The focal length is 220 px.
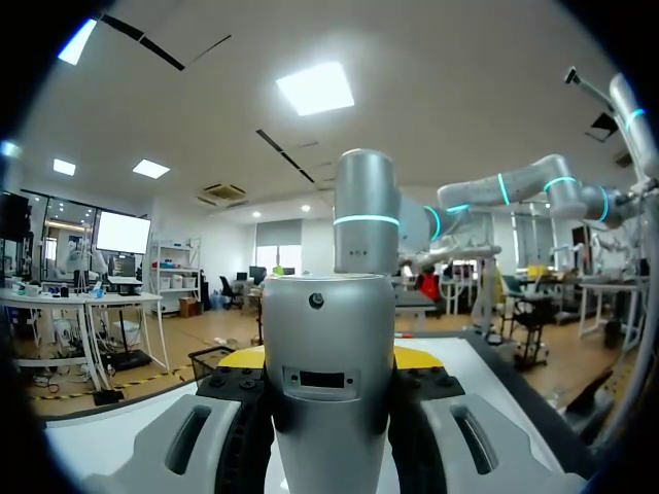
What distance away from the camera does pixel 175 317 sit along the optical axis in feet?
10.974

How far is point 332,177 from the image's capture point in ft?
12.063

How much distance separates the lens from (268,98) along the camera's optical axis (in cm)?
166.2

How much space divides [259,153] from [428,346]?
305.2 cm

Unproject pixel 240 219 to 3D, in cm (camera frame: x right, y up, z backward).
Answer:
(-261.9, 97.0, -563.7)

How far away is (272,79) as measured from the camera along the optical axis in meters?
1.422

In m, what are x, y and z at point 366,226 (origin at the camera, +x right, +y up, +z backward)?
(0.042, 0.037, -0.289)

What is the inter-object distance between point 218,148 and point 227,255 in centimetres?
370.9

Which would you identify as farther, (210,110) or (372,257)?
(210,110)

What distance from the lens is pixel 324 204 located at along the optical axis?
15.633ft

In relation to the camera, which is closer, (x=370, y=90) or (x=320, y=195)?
(x=370, y=90)

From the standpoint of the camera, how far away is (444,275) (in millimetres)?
4592

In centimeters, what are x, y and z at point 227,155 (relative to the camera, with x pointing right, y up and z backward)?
(-154.7, 142.2, -264.1)

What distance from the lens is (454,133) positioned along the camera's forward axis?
2.107 m

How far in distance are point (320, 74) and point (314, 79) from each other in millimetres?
80

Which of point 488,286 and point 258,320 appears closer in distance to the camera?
point 488,286

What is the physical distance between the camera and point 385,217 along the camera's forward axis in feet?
0.965

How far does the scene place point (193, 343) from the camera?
90.61 inches

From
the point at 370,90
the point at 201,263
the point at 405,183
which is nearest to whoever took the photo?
the point at 370,90

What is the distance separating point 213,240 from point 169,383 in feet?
14.853

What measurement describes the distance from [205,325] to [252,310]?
184.4 centimetres

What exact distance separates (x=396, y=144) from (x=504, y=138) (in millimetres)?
1540

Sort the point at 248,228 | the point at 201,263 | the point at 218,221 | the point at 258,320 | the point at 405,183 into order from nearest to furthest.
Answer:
the point at 258,320 → the point at 405,183 → the point at 201,263 → the point at 218,221 → the point at 248,228
